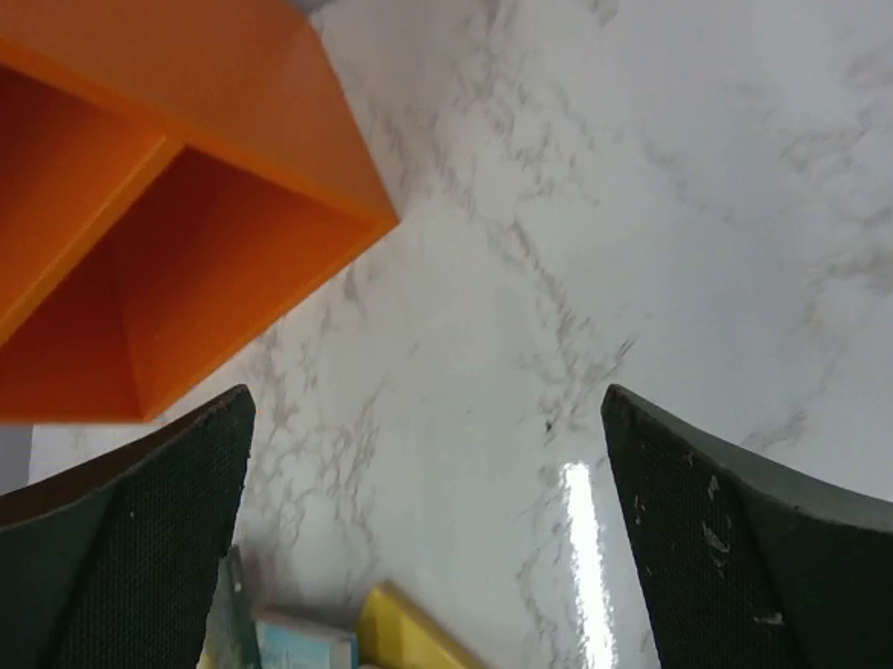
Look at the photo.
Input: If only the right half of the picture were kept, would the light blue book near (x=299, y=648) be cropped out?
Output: yes
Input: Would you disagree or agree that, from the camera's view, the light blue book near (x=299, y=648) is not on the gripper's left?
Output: disagree
